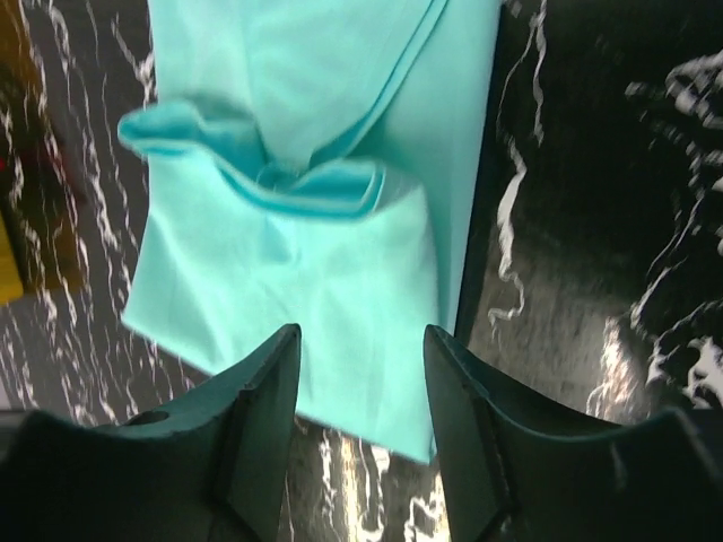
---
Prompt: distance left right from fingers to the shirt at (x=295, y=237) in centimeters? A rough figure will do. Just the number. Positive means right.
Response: -4

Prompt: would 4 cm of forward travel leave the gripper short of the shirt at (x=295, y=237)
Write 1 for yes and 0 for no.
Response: 1

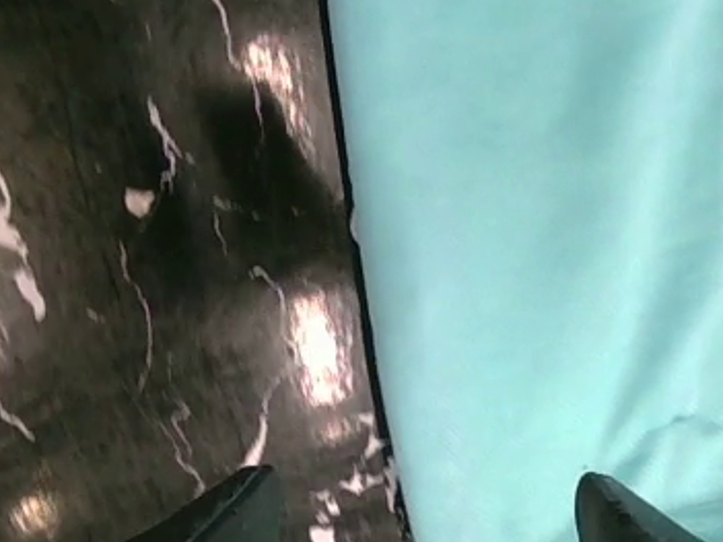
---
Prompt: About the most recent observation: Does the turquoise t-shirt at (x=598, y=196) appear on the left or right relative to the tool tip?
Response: right

